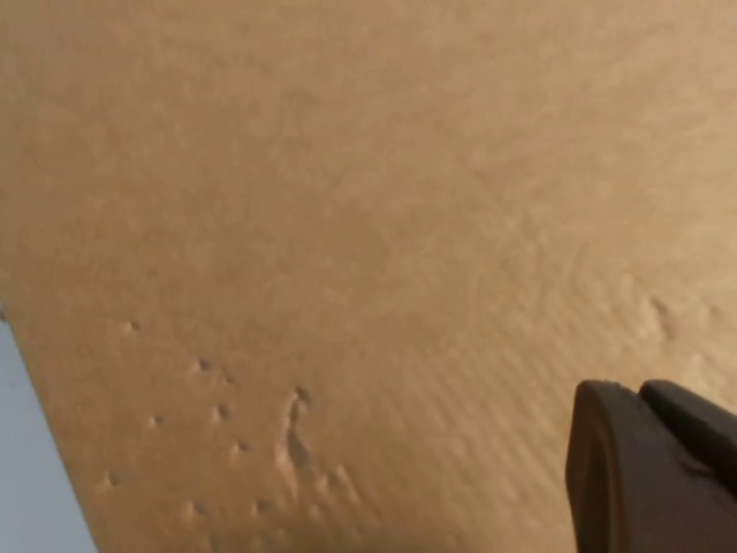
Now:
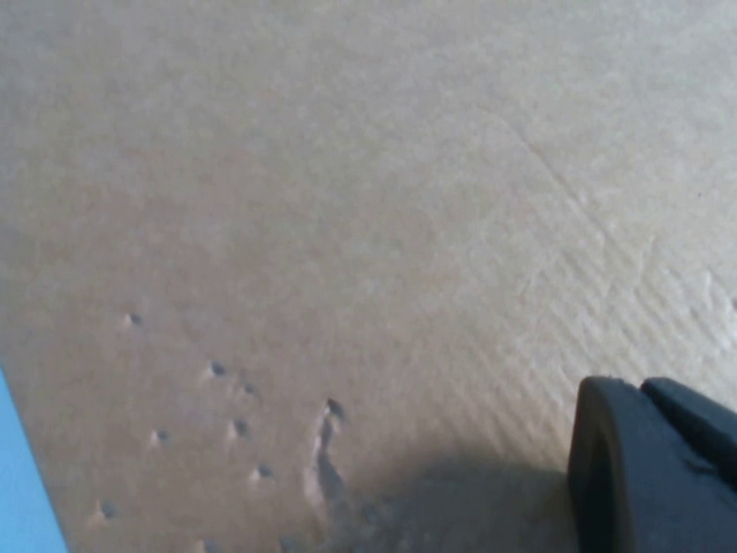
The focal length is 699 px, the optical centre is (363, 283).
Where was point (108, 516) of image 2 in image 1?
[114, 484]
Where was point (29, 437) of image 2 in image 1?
[49, 423]
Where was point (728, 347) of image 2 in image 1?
[645, 337]
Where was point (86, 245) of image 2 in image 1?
[93, 268]
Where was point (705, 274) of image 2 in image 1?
[625, 276]
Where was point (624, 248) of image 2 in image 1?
[553, 256]
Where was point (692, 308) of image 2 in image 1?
[613, 305]
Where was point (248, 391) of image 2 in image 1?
[229, 381]
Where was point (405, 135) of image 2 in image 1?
[364, 167]
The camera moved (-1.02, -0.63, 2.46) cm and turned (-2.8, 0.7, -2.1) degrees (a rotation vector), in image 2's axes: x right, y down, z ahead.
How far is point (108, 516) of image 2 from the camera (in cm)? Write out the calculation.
Match in image 1: (114, 484)
Lens distortion: small
With the camera's turn undone = (114, 484) rotated by (2.8, -0.7, 2.1) degrees = (101, 439)
Disparity in y = 439 - 516 = -77 px
Pixels from centre = 439 - 283 = 156 px
Depth = (focal length * move down - pixels from centre * move ahead) / disparity = (699 * (-0.63) - 156 * 2.46) / (-77) = (-440.37 - 383.76) / (-77) = -824.13 / (-77) = 10.7 cm
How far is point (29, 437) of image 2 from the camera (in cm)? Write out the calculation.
Match in image 1: (49, 423)
Lens distortion: small
With the camera's turn undone = (49, 423) rotated by (2.8, -0.7, 2.1) degrees = (37, 377)
Disparity in y = 377 - 437 = -60 px
Pixels from centre = 377 - 283 = 94 px
Depth = (focal length * move down - pixels from centre * move ahead) / disparity = (699 * (-0.63) - 94 * 2.46) / (-60) = (-440.37 - 231.24) / (-60) = -671.61 / (-60) = 11.2 cm
